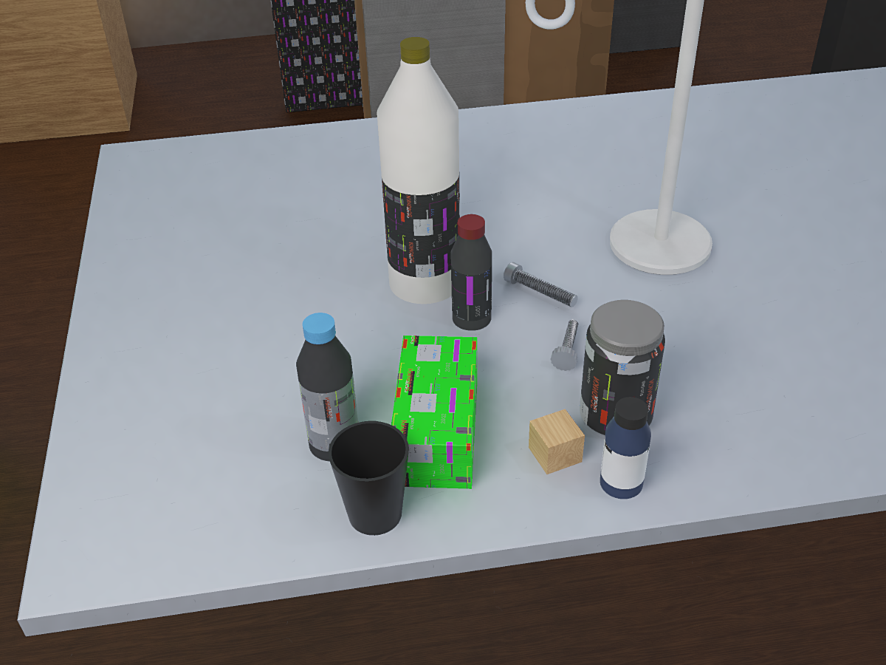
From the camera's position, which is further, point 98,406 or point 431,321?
point 431,321

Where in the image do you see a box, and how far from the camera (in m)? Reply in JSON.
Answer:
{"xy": [438, 409], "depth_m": 1.005}

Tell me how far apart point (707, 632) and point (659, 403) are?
971 mm

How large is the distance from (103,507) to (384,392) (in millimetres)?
308

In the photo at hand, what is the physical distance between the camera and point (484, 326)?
1.192 m

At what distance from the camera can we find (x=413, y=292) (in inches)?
47.93

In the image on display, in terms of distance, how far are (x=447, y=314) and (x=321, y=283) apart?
0.548 feet

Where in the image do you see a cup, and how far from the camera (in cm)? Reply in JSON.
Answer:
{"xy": [368, 460], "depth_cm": 98.1}

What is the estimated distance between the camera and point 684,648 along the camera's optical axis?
1875mm

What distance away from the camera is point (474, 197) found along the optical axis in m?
1.394

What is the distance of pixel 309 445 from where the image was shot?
104.7cm

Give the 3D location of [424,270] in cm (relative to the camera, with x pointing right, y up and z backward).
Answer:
(-2.1, 7.2, -119.3)

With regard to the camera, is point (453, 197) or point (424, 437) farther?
point (453, 197)

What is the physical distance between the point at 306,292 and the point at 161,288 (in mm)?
181

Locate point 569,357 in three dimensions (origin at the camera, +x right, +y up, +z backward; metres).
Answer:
(0.138, -0.027, -1.119)

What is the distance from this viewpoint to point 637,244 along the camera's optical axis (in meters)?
1.283

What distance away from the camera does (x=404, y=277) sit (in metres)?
1.208

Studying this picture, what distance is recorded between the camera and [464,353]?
106.5 centimetres

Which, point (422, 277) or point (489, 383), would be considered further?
point (422, 277)
